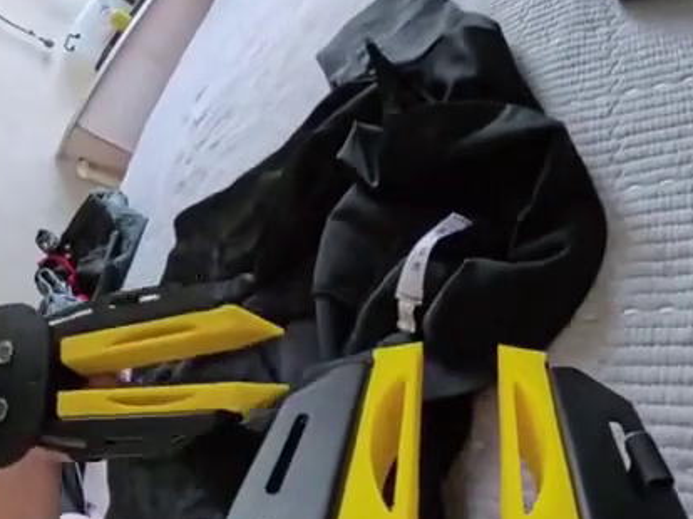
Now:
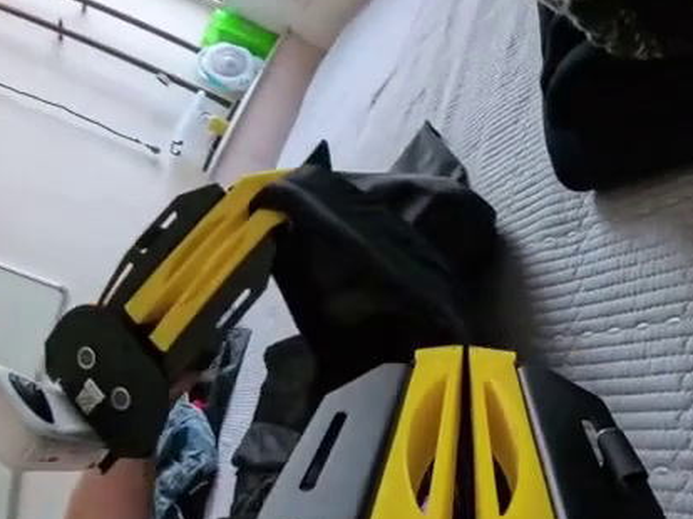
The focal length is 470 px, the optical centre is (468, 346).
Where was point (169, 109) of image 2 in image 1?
[69, 2]
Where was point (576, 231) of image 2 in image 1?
[605, 27]
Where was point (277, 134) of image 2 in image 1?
[181, 33]
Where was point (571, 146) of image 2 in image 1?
out of view
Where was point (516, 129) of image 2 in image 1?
out of view
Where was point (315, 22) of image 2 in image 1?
out of view
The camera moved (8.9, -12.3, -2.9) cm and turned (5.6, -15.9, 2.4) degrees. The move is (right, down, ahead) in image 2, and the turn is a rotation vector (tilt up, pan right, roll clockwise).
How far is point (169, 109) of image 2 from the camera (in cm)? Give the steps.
In image 1: (69, 2)
Lens distortion: too large to triangulate
Estimated depth ≈ 181.6 cm
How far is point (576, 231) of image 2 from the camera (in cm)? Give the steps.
In image 1: (605, 27)
Lens distortion: too large to triangulate
Estimated depth ≈ 28.1 cm
